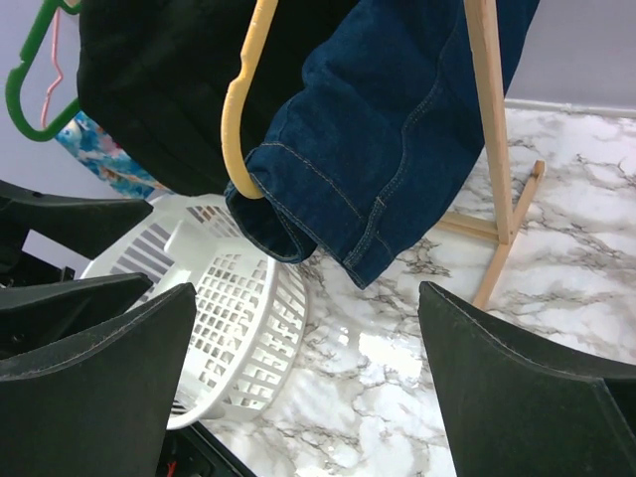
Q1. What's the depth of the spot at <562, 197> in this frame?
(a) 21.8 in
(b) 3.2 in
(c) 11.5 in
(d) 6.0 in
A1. (a) 21.8 in

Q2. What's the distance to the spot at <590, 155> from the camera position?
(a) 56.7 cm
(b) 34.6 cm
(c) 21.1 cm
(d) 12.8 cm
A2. (a) 56.7 cm

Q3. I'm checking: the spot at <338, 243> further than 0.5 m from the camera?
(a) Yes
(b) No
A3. (b) No

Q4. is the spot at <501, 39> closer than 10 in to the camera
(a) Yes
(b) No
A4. (b) No

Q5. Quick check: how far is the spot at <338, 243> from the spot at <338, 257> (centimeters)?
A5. 1.2 cm.

